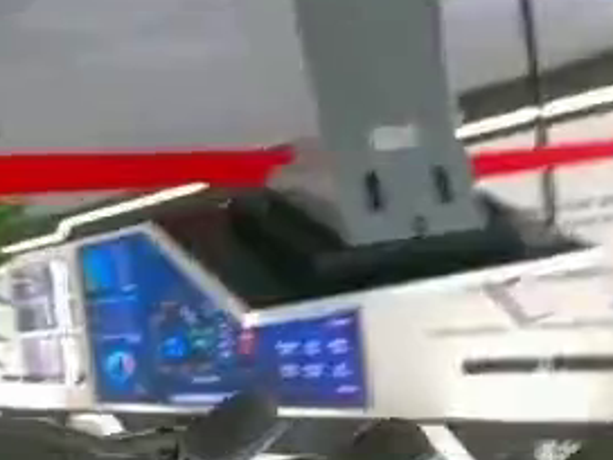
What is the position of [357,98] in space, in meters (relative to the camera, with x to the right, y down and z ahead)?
(0.063, -0.159, 1.184)

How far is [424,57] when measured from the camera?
1239 millimetres

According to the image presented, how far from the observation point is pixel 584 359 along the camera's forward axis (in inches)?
211.15

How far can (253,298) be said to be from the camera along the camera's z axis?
1.02m

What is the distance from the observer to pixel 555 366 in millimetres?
5483

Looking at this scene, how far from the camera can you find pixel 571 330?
17.776 ft

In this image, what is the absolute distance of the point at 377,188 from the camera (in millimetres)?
1165

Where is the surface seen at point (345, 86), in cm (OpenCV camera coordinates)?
(5.0, -17.2, 118.1)

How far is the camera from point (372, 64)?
47.41 inches

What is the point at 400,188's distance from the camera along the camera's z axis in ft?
3.86

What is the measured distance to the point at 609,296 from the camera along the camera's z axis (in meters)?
5.25
